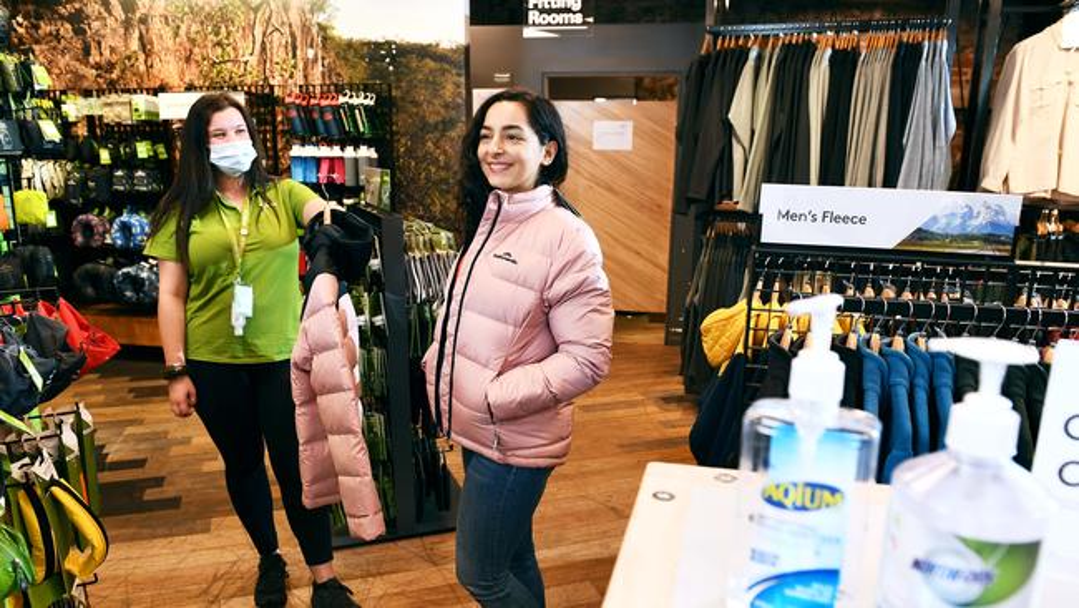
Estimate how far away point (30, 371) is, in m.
1.947
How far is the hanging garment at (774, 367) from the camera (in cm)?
155.6
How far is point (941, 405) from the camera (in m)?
1.465
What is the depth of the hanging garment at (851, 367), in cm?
150.1
